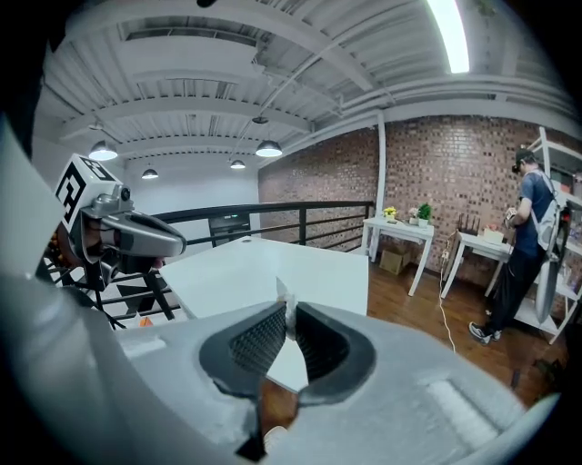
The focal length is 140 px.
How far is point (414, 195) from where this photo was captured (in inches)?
63.94

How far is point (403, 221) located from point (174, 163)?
21.867ft

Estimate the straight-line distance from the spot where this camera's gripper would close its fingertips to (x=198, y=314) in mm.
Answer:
339

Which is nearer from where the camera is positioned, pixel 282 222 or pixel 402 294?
pixel 402 294

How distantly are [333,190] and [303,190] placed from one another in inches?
39.18

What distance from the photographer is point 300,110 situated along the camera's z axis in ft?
7.806

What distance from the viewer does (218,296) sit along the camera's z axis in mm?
367

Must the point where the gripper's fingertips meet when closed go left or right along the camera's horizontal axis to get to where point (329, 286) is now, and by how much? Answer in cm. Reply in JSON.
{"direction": "right", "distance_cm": 12.9}

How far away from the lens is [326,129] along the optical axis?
248.1 centimetres

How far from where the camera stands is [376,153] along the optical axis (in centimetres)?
196.5

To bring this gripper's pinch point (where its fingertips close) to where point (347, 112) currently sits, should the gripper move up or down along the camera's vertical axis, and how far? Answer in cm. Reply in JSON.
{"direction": "up", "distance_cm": 216.2}

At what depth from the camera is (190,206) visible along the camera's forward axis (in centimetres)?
442.1

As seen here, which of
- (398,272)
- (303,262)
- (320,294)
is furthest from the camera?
(398,272)

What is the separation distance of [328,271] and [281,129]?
412.2 centimetres

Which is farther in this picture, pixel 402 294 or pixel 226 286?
pixel 402 294

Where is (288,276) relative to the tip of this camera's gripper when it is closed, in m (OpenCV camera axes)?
(-0.006, 0.103, 0.379)

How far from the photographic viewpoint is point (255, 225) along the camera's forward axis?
6088 mm

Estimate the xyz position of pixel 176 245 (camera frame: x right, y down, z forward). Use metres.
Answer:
(-0.142, 0.015, 0.139)

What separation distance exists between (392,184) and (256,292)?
248.2cm

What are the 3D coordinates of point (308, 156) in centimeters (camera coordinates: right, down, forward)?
(42.6, -199.8, 325.5)

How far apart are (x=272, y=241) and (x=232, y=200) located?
205.58 inches

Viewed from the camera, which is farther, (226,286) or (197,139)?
(197,139)

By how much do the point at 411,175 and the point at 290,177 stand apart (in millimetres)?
3148

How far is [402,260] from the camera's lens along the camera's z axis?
61.62 inches

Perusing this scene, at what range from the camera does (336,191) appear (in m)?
2.822

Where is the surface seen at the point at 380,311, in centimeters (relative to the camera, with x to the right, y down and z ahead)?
(89.6, 79.5, 114.0)

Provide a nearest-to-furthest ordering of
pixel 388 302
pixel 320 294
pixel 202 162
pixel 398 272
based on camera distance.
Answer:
pixel 320 294 < pixel 388 302 < pixel 398 272 < pixel 202 162
